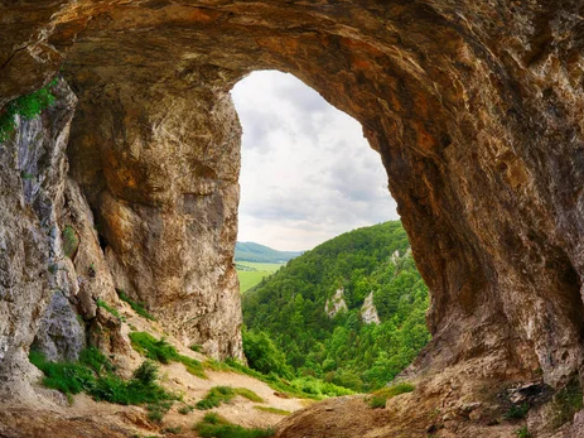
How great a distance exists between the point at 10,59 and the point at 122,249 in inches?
672

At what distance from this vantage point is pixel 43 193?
45.7 feet

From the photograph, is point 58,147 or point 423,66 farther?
point 58,147

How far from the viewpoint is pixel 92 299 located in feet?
58.1

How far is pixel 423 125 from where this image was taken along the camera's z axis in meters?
13.1

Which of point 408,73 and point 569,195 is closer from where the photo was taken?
point 569,195

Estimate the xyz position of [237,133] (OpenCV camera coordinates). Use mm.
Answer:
(-3192, -5036, 28385)

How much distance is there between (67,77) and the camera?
19.7 metres

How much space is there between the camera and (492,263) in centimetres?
1274

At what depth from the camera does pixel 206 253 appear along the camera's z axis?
27781 mm

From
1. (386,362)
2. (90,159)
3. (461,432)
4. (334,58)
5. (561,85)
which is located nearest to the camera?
(561,85)

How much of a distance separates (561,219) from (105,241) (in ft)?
71.3

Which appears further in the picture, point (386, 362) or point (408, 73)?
point (386, 362)

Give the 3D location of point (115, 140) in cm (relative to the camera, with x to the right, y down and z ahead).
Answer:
(-835, -370, 2271)

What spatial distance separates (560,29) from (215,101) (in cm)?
1925

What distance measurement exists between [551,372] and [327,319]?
61205 millimetres

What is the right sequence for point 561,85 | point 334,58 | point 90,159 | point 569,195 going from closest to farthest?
1. point 561,85
2. point 569,195
3. point 334,58
4. point 90,159

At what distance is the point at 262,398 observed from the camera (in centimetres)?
2103

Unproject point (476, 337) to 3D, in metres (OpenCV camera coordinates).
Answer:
(5.23, 3.37, 13.94)

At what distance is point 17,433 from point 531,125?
1040cm

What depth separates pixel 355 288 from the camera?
7573 centimetres

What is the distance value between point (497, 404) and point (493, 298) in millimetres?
3814

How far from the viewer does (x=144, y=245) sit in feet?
82.1
